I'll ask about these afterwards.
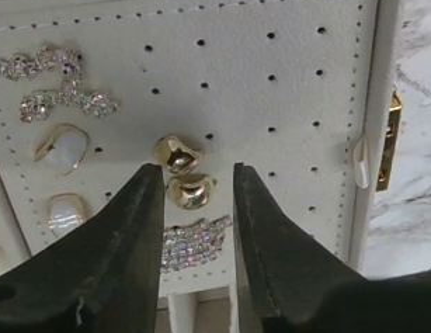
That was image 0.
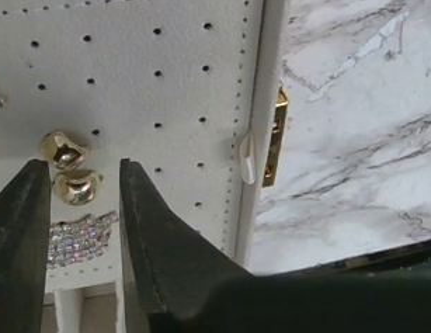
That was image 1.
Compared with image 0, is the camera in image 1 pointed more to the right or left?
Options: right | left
right
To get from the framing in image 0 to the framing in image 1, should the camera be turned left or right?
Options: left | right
right
